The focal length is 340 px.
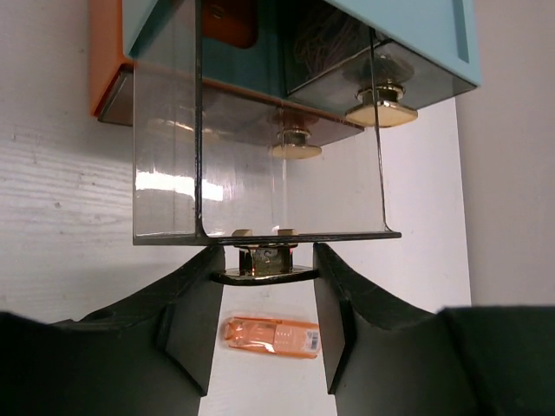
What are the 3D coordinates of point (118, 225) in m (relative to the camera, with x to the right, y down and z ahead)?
(-0.094, 0.008, 0.197)

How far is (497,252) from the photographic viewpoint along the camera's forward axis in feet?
1.489

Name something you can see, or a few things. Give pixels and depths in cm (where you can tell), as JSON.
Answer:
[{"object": "clear drawer", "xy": [261, 173]}, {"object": "orange tube", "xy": [270, 336], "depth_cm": 23.9}]

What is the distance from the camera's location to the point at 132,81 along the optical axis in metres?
0.152

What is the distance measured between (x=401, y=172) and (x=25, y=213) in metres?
0.348

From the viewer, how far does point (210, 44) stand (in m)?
0.154

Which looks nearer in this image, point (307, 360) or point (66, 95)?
point (66, 95)

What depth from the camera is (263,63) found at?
6.77 inches

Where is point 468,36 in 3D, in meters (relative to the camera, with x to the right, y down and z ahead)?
(0.096, -0.090, 0.171)

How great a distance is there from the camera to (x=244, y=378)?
23.6 cm

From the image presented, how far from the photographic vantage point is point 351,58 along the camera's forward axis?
147mm

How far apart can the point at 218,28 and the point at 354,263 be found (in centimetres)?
23.2

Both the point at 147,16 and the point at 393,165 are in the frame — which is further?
the point at 393,165

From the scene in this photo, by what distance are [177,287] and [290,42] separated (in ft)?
0.461

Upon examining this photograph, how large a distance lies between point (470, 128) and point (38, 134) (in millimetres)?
522

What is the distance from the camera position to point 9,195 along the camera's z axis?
167 millimetres

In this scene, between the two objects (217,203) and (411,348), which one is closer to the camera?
(411,348)

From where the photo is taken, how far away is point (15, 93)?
0.569ft
